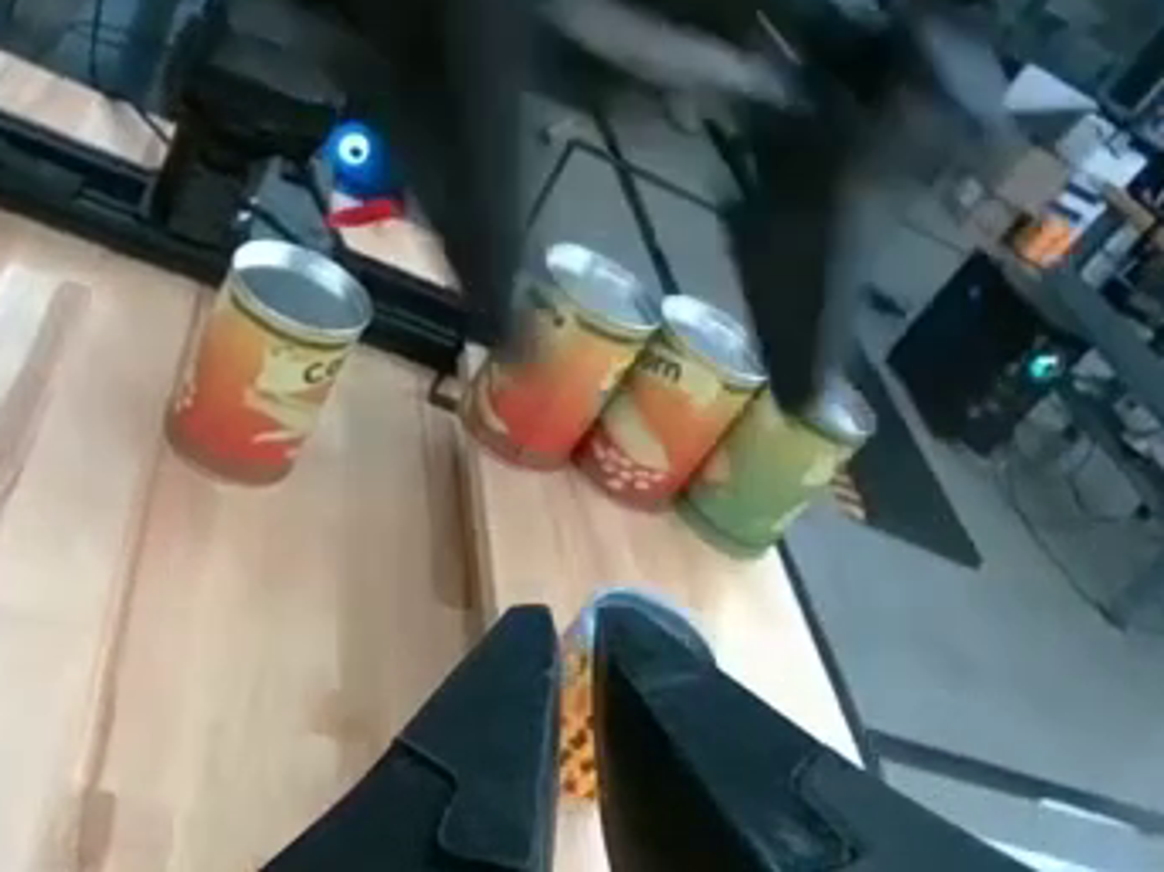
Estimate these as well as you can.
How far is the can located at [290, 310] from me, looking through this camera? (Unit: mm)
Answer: Its depth is about 487 millimetres.
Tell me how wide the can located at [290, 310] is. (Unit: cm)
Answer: Around 6.4 centimetres across.
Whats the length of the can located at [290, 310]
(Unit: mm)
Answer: That's around 114 millimetres.
